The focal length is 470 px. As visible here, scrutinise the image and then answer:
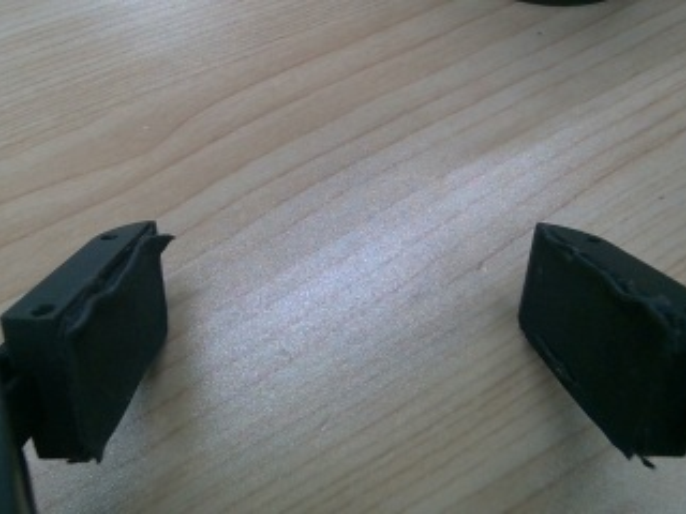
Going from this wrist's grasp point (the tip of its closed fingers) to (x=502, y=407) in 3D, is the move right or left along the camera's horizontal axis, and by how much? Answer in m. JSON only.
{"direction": "right", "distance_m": 0.030}

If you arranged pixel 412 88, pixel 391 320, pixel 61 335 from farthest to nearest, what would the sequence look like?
1. pixel 412 88
2. pixel 391 320
3. pixel 61 335

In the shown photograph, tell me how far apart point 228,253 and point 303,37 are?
75 mm

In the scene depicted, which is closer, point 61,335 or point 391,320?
point 61,335

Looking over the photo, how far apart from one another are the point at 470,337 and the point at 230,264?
57 mm

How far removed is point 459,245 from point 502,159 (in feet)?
0.10

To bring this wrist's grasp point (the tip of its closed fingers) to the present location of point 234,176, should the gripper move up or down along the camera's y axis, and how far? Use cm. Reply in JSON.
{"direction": "up", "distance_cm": 2.3}

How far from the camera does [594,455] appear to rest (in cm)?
9.7

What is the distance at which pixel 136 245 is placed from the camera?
0.08 meters

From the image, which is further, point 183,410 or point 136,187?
point 136,187

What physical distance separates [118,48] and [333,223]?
0.09 m

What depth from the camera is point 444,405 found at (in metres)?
0.10

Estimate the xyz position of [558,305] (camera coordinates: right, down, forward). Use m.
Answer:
(0.037, 0.008, 0.083)

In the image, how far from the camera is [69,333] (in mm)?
58

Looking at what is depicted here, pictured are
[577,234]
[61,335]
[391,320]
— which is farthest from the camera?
[391,320]

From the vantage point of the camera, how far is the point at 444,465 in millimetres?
94

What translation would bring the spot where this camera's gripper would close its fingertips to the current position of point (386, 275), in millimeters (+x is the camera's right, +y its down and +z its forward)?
(7, 2, -2)

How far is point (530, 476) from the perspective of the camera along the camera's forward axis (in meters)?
0.09

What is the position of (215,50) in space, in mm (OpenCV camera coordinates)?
(-38, -62, 136)

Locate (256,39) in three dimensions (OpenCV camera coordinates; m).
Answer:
(-0.026, -0.066, 0.139)

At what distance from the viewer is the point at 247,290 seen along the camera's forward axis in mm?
106

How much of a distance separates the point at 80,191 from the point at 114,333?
0.201 feet

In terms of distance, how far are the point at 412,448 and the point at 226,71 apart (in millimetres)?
111

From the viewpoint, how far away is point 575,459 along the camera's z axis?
0.10 metres

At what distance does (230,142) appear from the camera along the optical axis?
123 mm

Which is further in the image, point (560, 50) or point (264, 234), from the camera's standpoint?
point (560, 50)

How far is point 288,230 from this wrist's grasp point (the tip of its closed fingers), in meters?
0.02
